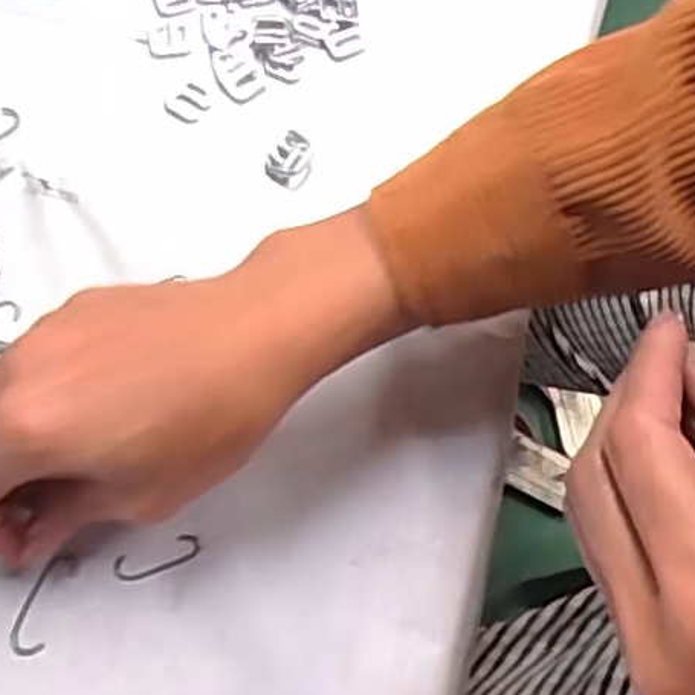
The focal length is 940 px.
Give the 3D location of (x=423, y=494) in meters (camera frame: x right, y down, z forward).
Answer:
(0.027, 0.051, 0.337)

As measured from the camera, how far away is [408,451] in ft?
1.11

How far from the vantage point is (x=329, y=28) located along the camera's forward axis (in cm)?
39.9

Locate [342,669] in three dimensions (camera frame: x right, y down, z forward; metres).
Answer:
(-0.001, 0.106, 0.319)

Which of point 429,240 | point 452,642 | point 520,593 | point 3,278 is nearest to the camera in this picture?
point 429,240

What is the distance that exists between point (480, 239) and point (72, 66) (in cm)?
22.6

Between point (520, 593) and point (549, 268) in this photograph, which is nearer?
point (549, 268)

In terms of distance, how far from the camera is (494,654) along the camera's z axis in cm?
48.8

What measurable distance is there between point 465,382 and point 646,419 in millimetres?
136

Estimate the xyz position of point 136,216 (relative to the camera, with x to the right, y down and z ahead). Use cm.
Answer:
(-8.5, -5.3, 37.6)

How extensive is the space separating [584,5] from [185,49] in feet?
0.60

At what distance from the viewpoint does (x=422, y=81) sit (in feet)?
1.30

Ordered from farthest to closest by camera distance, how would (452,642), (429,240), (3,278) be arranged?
(3,278) → (452,642) → (429,240)

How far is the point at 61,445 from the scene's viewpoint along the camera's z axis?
0.864 ft

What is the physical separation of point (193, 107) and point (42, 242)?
84 millimetres

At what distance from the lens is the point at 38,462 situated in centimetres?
26.6

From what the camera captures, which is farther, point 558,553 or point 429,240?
point 558,553

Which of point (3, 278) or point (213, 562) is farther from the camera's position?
point (3, 278)

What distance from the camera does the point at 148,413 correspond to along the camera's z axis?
0.27 metres

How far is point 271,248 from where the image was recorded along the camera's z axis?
28.0 cm

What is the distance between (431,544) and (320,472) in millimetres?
46

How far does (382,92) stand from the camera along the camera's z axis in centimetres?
39.4

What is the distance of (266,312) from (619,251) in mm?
103
